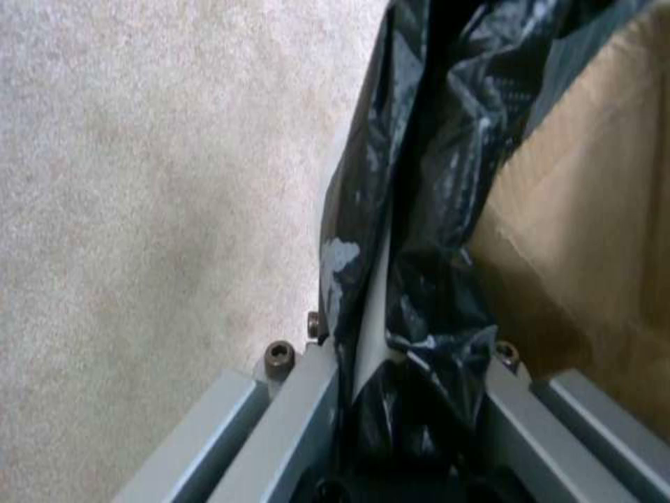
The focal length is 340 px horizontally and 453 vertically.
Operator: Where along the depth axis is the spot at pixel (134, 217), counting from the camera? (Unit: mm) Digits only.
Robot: 386
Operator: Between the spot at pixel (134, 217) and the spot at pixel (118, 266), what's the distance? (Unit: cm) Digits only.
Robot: 4.4
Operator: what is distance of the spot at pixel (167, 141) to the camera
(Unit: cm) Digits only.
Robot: 41.2
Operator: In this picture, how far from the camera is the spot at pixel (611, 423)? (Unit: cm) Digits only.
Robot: 7.7
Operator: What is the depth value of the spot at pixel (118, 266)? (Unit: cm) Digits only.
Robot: 37.2
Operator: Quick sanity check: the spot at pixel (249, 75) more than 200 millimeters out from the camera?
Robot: Yes
